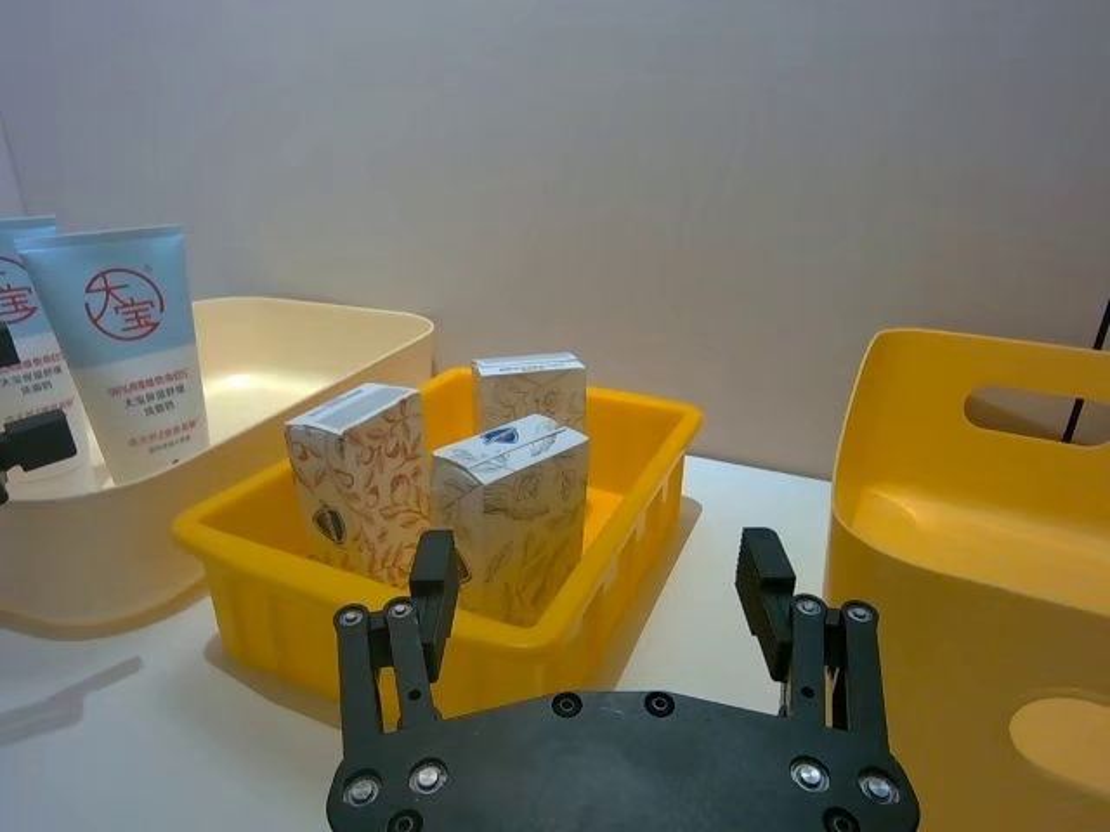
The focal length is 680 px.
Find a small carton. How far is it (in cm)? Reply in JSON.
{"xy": [507, 484], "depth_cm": 26.8}
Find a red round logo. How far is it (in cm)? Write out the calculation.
Location: (125, 307)
Endpoints: (124, 269), (124, 340)
Apparent size = 340 - 269 = 71 px
True size ~ 3.7 cm
Distance from the camera = focal length * true size / apparent size = 680 * 3.7 / 71 = 35.4 cm
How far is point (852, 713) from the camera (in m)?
0.127
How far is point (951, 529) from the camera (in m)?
0.434
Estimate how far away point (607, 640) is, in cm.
33.0
